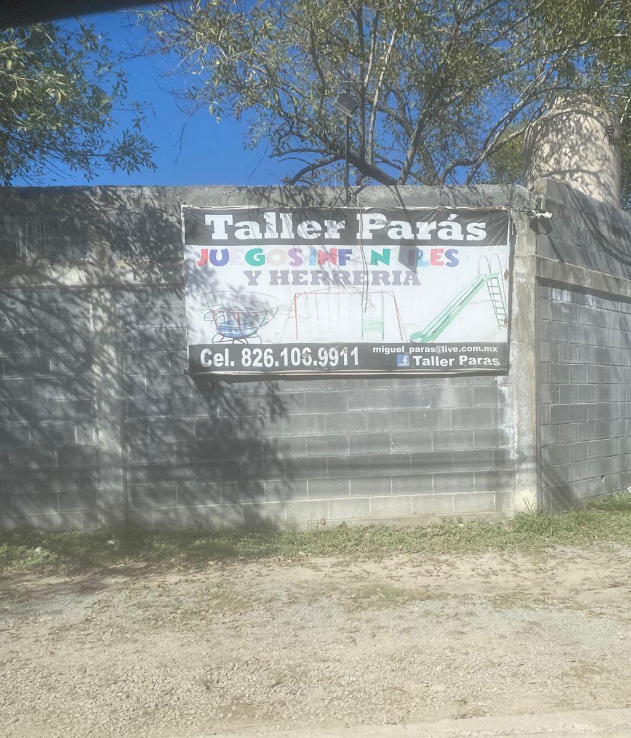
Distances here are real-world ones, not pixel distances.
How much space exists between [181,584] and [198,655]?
1.42 metres

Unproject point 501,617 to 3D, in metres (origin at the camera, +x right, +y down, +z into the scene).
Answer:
(1.27, 1.70, 4.75)

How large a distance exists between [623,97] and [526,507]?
5.82 m

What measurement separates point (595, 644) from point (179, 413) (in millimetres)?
4225

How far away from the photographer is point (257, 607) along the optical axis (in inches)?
197

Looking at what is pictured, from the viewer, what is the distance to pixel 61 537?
21.7 feet

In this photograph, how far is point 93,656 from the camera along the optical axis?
13.7 feet

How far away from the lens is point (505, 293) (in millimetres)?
7211

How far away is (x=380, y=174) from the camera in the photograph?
9.66 metres

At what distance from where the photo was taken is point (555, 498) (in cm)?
746

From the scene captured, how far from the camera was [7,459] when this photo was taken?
6781 mm

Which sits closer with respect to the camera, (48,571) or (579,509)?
(48,571)

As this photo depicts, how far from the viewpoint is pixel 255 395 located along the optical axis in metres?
6.95

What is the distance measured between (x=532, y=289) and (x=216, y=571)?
13.9ft

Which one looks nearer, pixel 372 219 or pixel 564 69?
pixel 372 219

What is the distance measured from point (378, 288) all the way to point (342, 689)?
13.9ft

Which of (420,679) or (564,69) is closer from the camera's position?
(420,679)

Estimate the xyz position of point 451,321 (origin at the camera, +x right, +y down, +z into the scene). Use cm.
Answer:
(139, -49, 714)

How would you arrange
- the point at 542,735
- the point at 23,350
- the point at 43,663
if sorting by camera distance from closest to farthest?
the point at 542,735, the point at 43,663, the point at 23,350

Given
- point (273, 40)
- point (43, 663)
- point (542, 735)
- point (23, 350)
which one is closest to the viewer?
point (542, 735)

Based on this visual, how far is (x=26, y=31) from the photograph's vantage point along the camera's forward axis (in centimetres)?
696

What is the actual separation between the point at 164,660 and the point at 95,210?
177 inches

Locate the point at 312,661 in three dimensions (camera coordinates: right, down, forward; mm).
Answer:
(-16, 1710, 4062)
